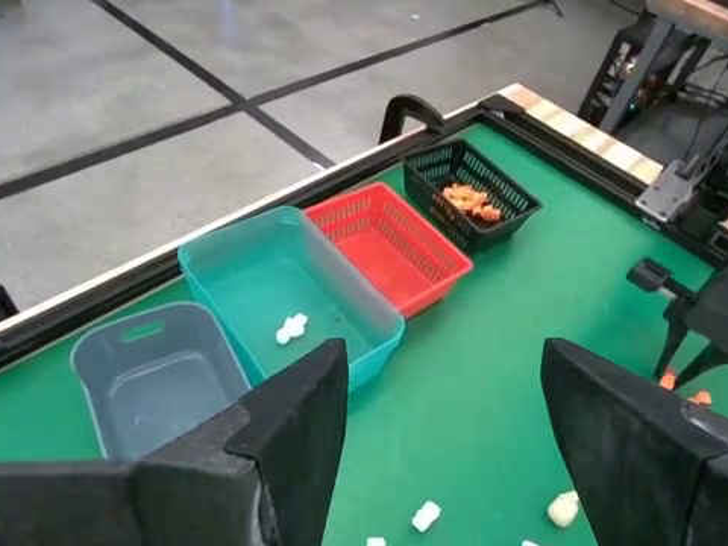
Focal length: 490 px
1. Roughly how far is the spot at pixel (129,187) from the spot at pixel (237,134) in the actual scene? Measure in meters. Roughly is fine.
Just about 0.5 meters.
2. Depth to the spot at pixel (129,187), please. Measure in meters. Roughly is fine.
About 1.8 meters.
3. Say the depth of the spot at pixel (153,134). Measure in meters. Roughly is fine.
Depth: 2.0 meters.
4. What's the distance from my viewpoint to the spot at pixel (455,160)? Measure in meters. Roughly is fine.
It's about 0.7 meters away.
